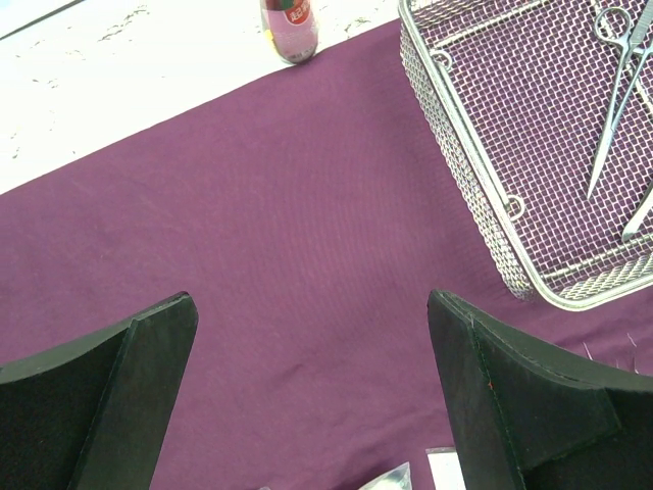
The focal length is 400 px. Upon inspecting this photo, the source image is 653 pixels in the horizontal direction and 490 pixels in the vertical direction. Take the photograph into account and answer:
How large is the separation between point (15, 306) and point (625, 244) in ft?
1.63

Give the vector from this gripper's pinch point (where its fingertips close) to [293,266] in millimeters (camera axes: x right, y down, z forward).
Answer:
(-22, -5, 172)

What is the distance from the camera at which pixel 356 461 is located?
0.30 meters

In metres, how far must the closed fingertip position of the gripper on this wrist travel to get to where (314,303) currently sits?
0.17

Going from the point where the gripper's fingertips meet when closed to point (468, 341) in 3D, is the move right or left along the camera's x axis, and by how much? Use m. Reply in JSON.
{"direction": "right", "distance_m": 0.045}

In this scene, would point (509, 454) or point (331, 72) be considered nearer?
point (509, 454)

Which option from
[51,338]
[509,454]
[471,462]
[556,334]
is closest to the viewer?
[509,454]

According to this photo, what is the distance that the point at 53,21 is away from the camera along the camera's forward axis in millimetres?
366

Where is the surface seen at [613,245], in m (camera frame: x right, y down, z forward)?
(0.217, -0.004, 0.304)

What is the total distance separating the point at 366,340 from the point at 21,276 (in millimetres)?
298

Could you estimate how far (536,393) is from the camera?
0.241ft

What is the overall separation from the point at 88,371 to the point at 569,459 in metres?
0.09

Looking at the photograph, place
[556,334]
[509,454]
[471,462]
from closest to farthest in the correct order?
[509,454], [471,462], [556,334]

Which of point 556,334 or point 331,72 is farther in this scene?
point 331,72

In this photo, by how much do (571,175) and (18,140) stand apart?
18.66 inches

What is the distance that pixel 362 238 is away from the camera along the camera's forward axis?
0.32 metres

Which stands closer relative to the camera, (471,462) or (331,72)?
(471,462)

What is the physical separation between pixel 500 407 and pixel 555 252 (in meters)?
0.26

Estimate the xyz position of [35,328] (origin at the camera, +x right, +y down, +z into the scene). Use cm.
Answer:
(-24.9, 6.5, 33.3)

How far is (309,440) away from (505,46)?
351mm

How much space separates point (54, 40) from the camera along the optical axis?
1.194 feet

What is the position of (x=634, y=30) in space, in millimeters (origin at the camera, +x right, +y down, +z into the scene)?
(239, -173, 312)

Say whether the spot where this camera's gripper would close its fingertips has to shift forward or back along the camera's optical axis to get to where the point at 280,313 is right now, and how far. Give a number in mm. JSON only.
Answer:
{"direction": "forward", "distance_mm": 169}

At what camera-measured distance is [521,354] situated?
3.32 inches

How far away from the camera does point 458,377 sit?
0.12 meters

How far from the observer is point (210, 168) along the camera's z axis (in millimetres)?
336

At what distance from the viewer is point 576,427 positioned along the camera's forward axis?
61 mm
